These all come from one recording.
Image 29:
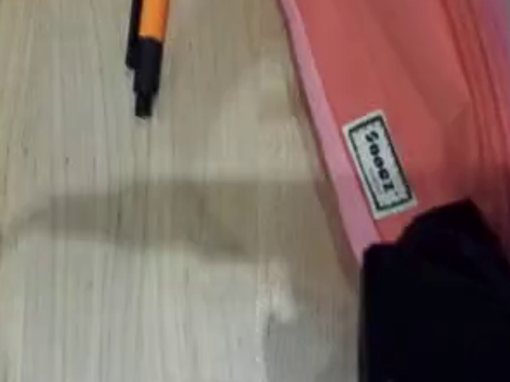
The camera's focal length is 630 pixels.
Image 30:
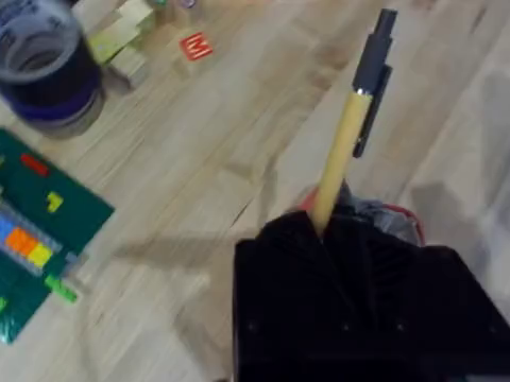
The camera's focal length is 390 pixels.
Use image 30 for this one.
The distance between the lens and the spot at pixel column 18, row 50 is 372mm.
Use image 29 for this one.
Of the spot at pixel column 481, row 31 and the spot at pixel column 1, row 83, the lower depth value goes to the spot at pixel column 481, row 31.
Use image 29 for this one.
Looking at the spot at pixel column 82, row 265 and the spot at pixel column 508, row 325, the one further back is the spot at pixel column 82, row 265.
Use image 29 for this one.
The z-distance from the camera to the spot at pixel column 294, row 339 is 261mm.
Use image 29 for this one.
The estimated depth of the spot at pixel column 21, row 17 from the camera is 282mm.
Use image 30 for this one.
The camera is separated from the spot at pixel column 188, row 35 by 467mm.
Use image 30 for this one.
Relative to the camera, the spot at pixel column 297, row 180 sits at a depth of 435mm.
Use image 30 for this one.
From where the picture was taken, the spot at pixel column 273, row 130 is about 447mm away.
